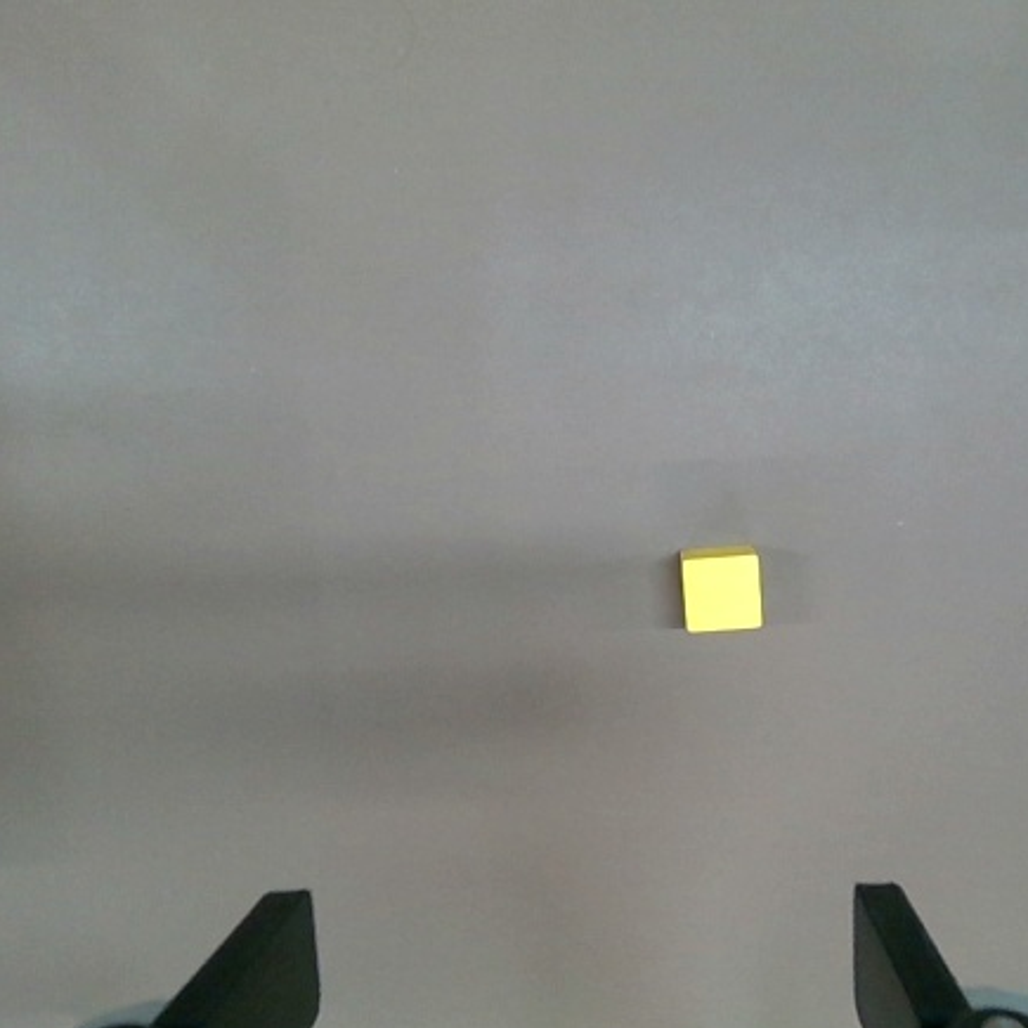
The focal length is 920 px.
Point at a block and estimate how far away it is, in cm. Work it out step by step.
Position in the image: (717, 594)
Edges: (718, 550), (726, 632)
Span in the image = √((726 − 718)² + (632 − 550)²) = 82 px
Physical span ≈ 5.4 cm
Distance from the camera = focal length × physical span / span in the image = 920 × 5.4 / 82 = 60.6 cm
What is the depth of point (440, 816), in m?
0.68
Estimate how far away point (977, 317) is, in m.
0.61
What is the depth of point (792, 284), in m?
0.61
